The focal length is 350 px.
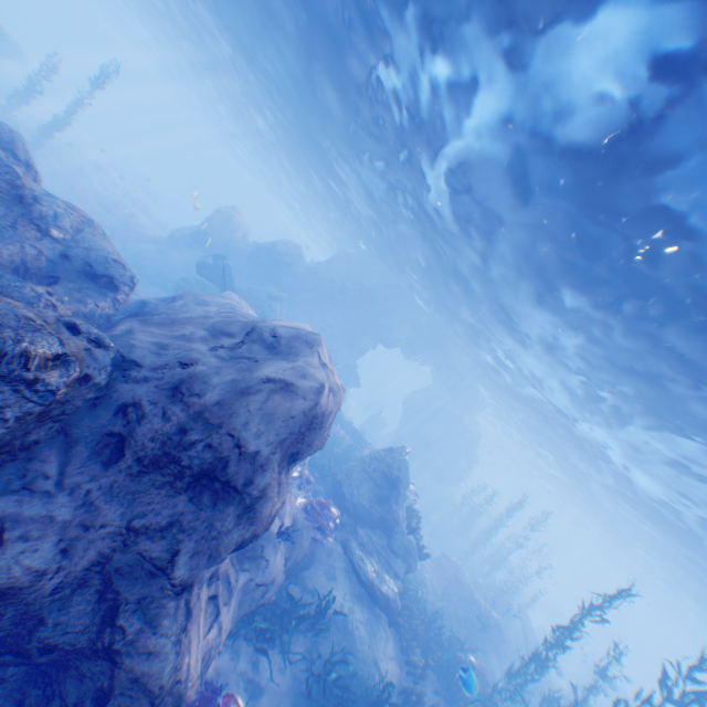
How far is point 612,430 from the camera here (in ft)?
57.7

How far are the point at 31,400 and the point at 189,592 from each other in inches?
128

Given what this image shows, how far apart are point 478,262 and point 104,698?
53.9 feet

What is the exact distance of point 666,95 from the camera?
19.2ft

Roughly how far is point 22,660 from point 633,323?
1473 centimetres

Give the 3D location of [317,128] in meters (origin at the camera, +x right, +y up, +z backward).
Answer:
(-1.93, 12.11, -19.05)

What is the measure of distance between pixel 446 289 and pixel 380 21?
14.1 metres

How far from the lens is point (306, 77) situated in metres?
15.7

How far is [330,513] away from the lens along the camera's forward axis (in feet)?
34.8

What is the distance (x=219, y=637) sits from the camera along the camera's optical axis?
21.6 feet

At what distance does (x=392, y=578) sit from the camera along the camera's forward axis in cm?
1259

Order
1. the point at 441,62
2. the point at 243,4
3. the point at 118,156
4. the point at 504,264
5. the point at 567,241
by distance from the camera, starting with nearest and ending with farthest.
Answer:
the point at 441,62
the point at 567,241
the point at 504,264
the point at 243,4
the point at 118,156

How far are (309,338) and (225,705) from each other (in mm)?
6382

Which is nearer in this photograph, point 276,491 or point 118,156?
point 276,491

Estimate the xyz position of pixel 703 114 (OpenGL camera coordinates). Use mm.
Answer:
(5587, 3822, -5648)

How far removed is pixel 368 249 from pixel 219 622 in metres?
27.5

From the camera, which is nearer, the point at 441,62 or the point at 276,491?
the point at 276,491

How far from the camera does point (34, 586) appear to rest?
3.96 metres

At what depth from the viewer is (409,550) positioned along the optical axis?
45.4ft

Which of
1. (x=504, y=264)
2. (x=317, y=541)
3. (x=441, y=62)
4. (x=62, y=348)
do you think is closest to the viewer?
(x=62, y=348)

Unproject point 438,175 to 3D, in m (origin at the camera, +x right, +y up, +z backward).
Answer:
(3.12, 6.59, -13.05)

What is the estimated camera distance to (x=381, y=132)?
13977 mm

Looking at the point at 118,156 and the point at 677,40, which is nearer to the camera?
the point at 677,40
